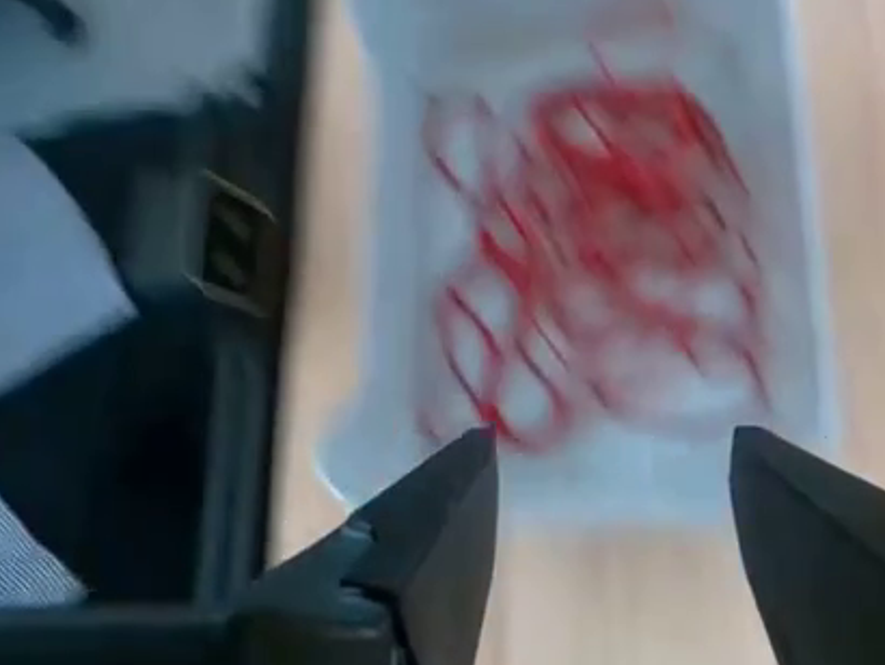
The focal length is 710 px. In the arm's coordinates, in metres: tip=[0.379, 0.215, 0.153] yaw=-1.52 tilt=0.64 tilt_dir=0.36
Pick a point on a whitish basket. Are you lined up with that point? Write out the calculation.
Whitish basket: pixel (570, 279)
Where the gripper would land, going straight down: (670, 495)
Error right in the image: about -0.033 m
Error up in the image: about 0.080 m
Image right, in the arm's axes = (cos(yaw), sin(yaw)) = (cos(-1.52), sin(-1.52)) = (0.051, -0.999)
Image up, in the arm's axes = (-sin(yaw), cos(yaw)) = (0.999, 0.051)
Move = error right * image right + error up * image up = -0.033 * (0.051, -0.999) + 0.080 * (0.999, 0.051) = (0.078, 0.037) m
Goal = tip + move = (0.379, 0.215) + (0.078, 0.037) = (0.457, 0.252) m
Distance to move = sqrt(0.078^2 + 0.037^2) = 0.086 m
Lined up (within 0.02 m)? 0.086 >= 0.02, so no
